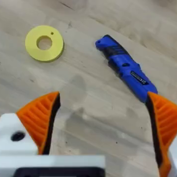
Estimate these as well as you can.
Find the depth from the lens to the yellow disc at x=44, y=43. I'd estimate 44.9 cm.
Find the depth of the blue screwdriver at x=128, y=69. I'd estimate 41.8 cm.
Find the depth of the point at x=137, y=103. I'd estimate 45.1 cm.
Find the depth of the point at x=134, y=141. I'd estimate 43.9 cm.
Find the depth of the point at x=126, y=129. I'd estimate 44.2 cm.
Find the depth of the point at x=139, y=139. I'd estimate 44.1 cm.
